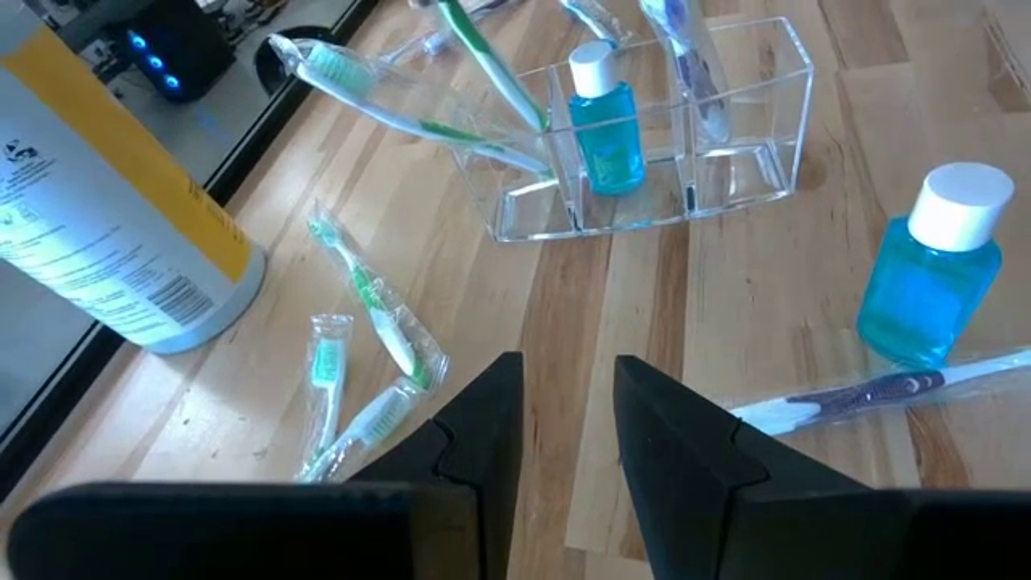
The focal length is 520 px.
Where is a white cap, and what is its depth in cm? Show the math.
Location: (968, 187)
Edges: (943, 250), (977, 163)
Size in the image = sqrt((977 - 943)**2 + (250 - 163)**2) = 93 px
Physical size ~ 3.0 cm
Distance from the camera = focal length * physical size / size in the image = 520 * 3.0 / 93 = 16.8 cm
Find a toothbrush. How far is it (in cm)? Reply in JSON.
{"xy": [334, 70], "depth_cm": 22.5}
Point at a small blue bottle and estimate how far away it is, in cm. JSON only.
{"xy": [939, 258], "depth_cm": 18.3}
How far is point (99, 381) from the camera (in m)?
0.393
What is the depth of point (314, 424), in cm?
31.8
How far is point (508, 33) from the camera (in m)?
0.557
